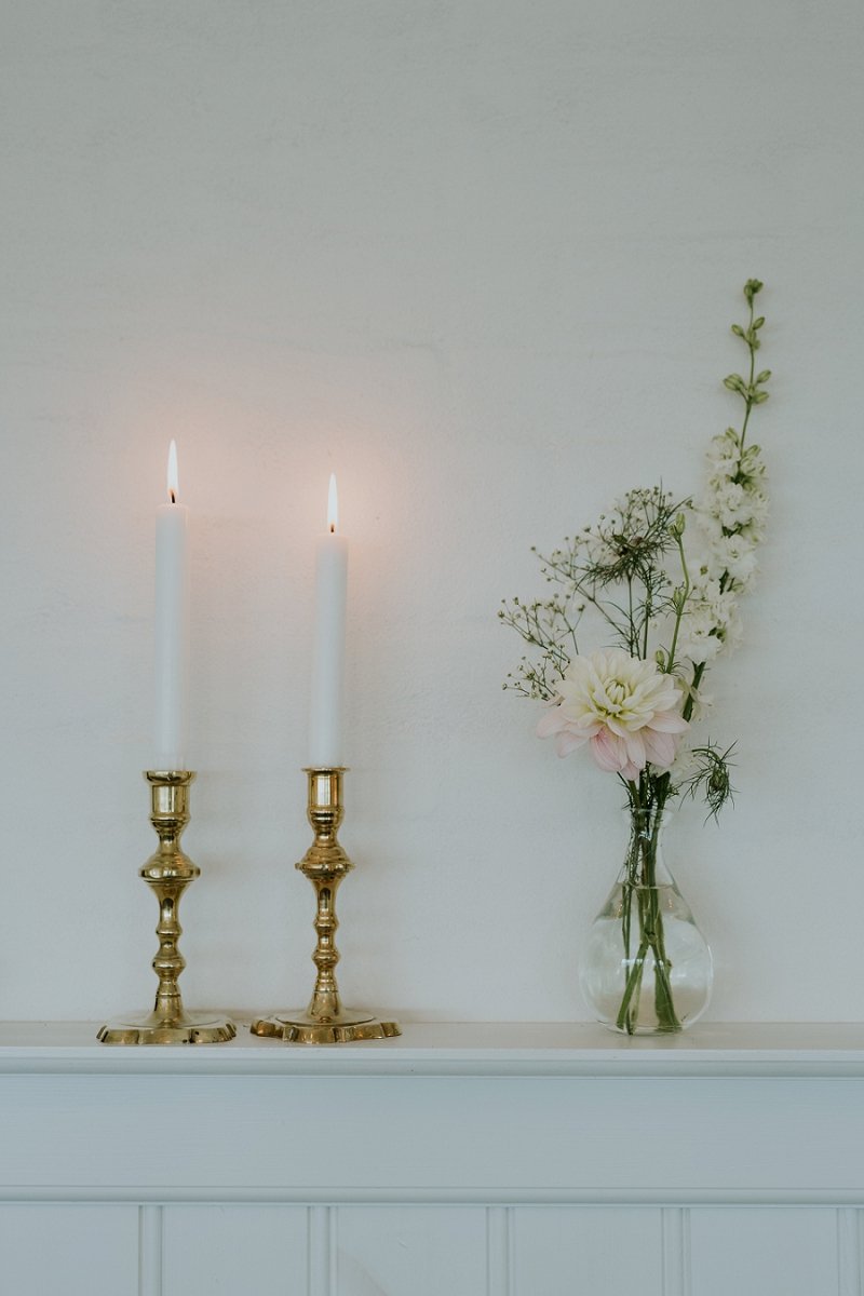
1. Before the grasp: does the white taper candle seen at (171, 624) fit within a 0.9 centimetres grip aperture? (yes/no)
no
2. Judging by the image, how wide do you think the clear glass bud vase seen at (647, 944) is, in cm? Just the number.
8
3. How long does the white taper candle seen at (171, 624) measure from end to end, in cm? Just the number.
23
4. How big is the clear glass bud vase seen at (647, 944) along its longest side, in cm? Just the number.
15
5. What's your best estimate of how long the floral bouquet is, in cm? Just the number.
54
6. Could you tell me the width of the white dahlia flower seen at (617, 712), in cm? Just the number.
9
7. What's the camera's distance to the brass candlestick seen at (170, 931), in cm? Just the number.
134
8. What distance separates the white dahlia flower seen at (617, 712) from the camera, in cm? Just the number.
130
